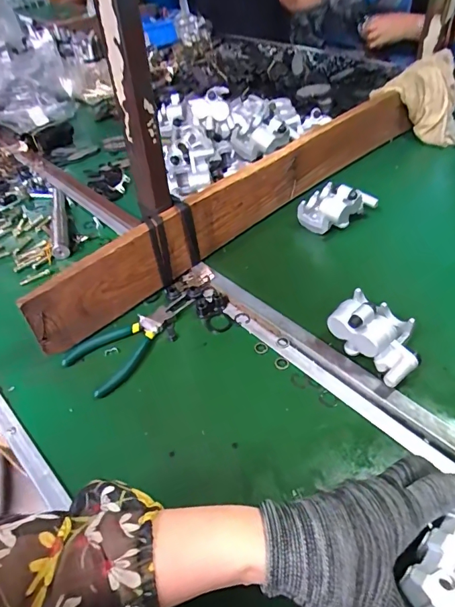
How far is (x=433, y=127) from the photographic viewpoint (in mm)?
785

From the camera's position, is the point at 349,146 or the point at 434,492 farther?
the point at 349,146

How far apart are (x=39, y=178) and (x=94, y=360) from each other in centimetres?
46.8

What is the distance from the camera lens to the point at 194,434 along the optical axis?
41.5 centimetres

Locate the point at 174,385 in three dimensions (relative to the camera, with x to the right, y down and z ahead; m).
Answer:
(-0.057, 0.088, 0.453)

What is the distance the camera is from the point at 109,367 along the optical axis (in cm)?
46.5

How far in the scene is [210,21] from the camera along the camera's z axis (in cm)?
140.4

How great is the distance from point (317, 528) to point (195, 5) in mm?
1548

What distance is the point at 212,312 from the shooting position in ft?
1.72

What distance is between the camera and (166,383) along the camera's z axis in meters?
0.46

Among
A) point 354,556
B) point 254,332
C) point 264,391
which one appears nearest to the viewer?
point 354,556

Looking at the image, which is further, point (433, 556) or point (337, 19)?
point (337, 19)

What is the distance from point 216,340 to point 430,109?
62.2 centimetres

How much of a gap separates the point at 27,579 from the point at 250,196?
0.50 m

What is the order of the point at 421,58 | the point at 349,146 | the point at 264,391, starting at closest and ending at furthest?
the point at 264,391
the point at 349,146
the point at 421,58

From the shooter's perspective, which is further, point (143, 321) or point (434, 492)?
point (143, 321)

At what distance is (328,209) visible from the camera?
0.58 meters

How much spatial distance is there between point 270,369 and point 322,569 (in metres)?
0.24

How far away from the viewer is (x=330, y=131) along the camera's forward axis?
0.67 metres

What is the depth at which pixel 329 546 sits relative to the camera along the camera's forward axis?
0.24m

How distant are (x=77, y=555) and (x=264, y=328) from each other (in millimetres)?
307

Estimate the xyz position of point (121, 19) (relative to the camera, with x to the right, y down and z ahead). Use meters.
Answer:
(-0.090, -0.242, 0.358)

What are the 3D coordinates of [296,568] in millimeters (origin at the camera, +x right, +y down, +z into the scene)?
(39, 151, 240)
